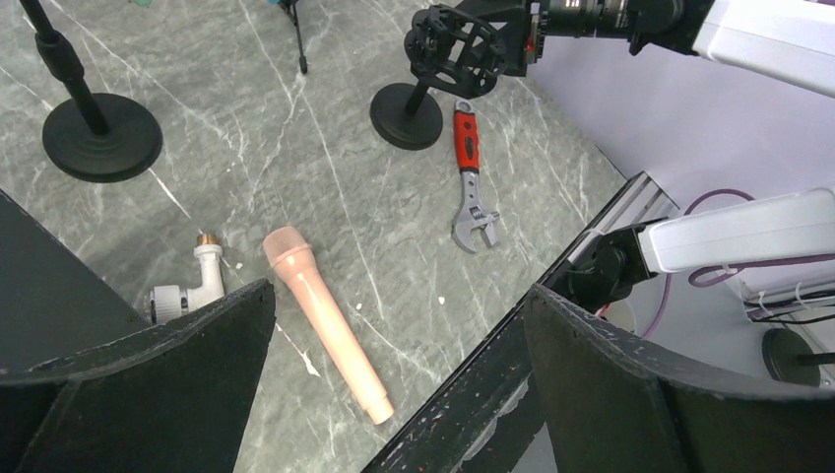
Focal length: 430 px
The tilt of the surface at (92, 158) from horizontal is 8°.
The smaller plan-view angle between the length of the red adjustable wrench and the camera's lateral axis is 85°.
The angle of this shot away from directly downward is 29°.
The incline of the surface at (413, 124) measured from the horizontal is 5°.
